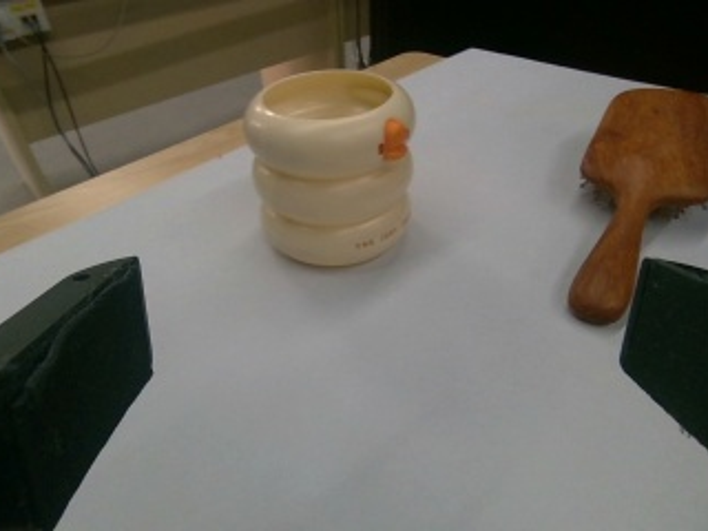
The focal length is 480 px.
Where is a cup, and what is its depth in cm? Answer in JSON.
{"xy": [330, 167], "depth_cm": 26.5}
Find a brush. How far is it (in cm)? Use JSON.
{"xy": [647, 182], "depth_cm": 31.2}
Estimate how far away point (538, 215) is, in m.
0.346
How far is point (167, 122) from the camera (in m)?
2.197
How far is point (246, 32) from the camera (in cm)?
159.2
